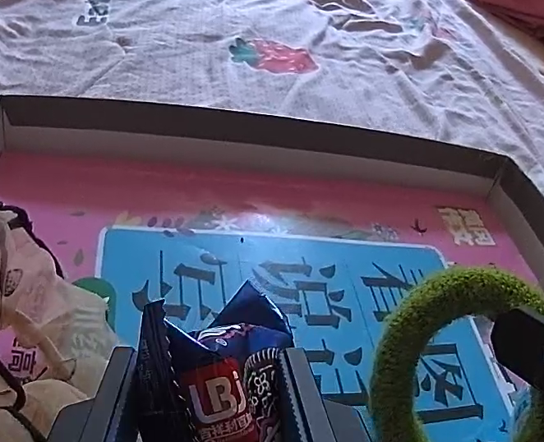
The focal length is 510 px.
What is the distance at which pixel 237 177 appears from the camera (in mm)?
260

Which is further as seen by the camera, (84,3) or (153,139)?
(84,3)

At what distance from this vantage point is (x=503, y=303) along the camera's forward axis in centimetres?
14.5

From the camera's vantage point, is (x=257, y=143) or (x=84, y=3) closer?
(x=257, y=143)

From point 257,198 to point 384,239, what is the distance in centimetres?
6.8

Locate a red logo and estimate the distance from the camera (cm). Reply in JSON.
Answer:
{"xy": [223, 433], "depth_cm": 9.7}

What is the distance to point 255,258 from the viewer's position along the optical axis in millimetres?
219

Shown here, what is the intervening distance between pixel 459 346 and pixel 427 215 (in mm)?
88

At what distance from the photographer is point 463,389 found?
0.193 meters

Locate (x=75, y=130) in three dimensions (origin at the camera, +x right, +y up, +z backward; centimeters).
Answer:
(-9.7, 4.6, -23.7)

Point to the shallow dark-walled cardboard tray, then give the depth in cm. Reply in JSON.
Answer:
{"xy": [535, 203], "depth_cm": 27.8}

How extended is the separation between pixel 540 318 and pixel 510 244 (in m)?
0.157

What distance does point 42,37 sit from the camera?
0.320 metres

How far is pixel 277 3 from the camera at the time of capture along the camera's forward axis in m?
0.478

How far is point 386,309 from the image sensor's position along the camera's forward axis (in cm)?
21.6

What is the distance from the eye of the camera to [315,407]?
90mm

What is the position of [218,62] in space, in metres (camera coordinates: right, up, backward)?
(-0.037, 0.114, -0.354)

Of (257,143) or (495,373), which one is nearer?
(495,373)

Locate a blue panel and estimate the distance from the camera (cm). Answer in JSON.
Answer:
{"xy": [305, 277], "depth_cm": 21.8}

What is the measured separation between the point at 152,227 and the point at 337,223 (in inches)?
3.61
